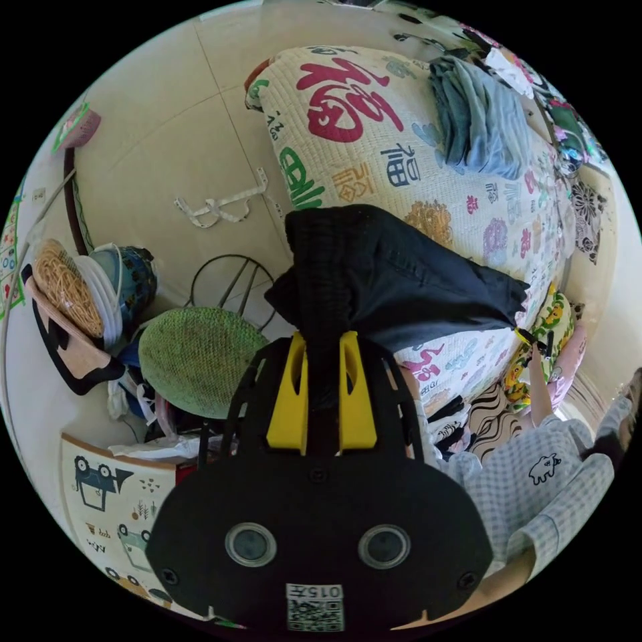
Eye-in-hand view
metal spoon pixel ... not in frame
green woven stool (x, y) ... (193,358)
